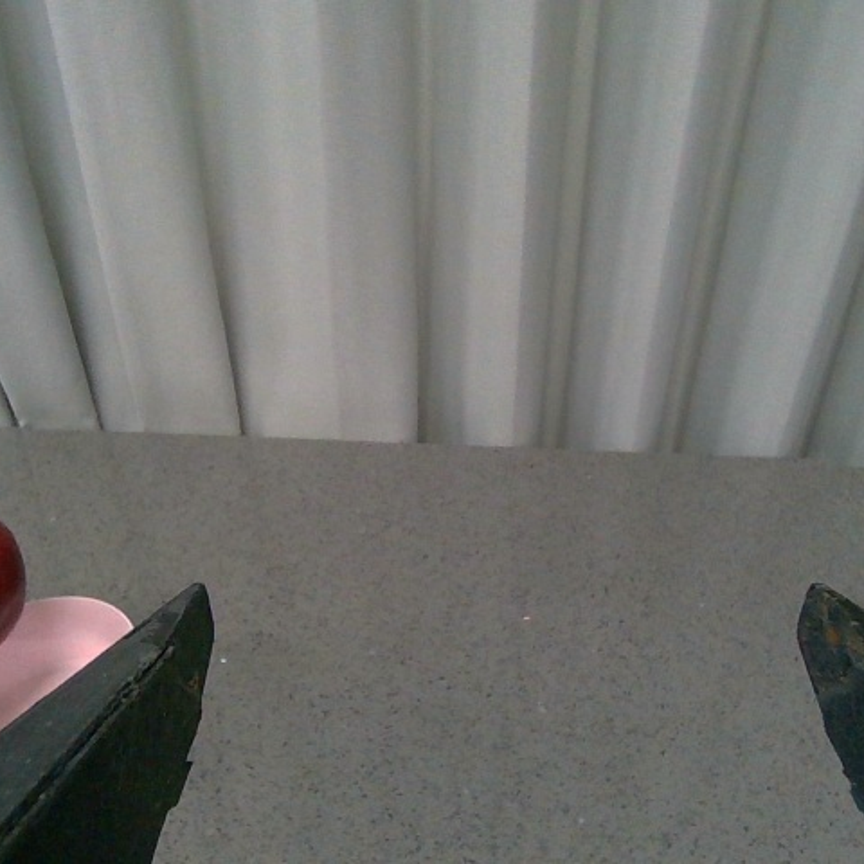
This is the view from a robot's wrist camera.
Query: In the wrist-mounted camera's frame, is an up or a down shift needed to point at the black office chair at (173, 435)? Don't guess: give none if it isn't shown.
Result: none
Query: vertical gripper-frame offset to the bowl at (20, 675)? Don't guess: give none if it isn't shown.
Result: Down by 267mm.
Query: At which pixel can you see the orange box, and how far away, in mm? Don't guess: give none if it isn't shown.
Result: none
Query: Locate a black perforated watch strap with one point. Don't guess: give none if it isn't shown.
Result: none
